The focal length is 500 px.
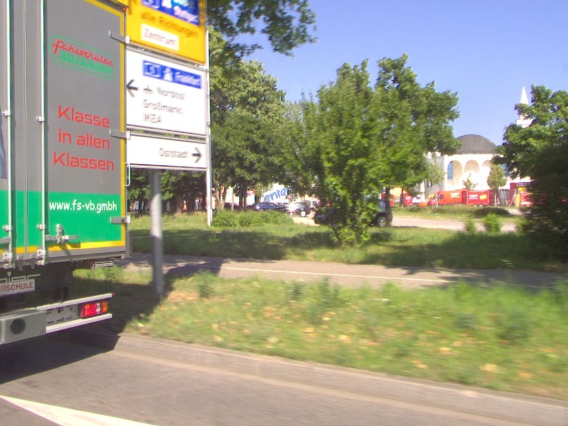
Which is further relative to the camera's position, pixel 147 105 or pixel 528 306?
pixel 147 105

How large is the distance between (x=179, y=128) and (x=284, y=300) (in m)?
3.18

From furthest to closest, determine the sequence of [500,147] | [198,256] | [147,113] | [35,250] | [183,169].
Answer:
[500,147] → [198,256] → [183,169] → [147,113] → [35,250]

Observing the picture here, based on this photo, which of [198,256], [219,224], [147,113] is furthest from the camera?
[219,224]

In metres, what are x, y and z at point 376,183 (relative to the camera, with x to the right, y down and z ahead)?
(2.64, -0.82, 14.71)

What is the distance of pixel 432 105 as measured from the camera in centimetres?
2112

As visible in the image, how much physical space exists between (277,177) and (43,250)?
34.4 feet

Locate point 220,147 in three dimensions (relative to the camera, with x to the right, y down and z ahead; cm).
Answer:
(-527, -522, 4102)

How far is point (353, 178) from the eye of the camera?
13.9 meters

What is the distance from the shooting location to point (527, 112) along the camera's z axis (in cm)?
3140

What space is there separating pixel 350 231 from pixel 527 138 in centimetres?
2063

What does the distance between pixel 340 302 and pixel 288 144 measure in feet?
29.1

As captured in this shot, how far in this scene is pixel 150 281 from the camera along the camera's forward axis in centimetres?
937

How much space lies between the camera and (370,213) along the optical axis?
1456cm

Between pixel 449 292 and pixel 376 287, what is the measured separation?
190 centimetres

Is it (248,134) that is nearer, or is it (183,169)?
(183,169)

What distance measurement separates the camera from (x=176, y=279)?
9670 millimetres

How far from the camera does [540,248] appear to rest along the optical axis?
45.4ft

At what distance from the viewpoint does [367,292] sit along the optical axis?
26.1 feet

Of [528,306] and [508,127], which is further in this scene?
[508,127]

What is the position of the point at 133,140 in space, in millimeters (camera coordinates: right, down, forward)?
(-1500, -700, 4908)

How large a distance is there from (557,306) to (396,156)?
8492mm

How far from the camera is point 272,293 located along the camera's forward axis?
308 inches
